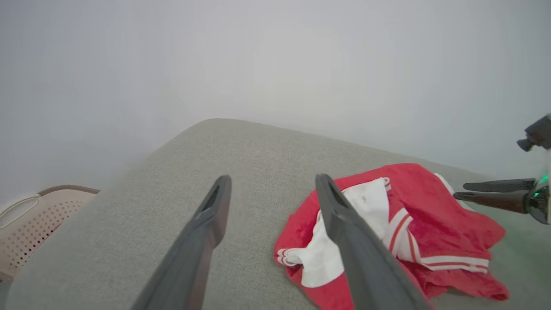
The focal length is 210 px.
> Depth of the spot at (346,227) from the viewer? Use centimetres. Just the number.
7.2
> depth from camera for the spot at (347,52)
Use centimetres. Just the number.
54.2
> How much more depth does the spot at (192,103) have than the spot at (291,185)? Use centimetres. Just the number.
34.2
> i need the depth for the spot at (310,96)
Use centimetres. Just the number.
61.1
